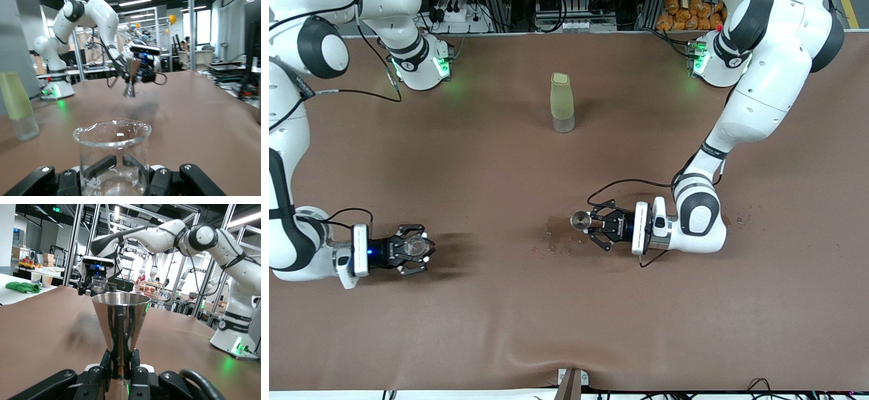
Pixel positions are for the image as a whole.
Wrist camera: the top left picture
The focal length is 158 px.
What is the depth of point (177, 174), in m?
0.109
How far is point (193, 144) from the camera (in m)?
0.416
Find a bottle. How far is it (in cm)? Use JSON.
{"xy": [18, 105], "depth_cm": 51.1}
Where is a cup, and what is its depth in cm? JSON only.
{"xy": [112, 151], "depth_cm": 9.0}
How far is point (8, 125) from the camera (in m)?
0.711
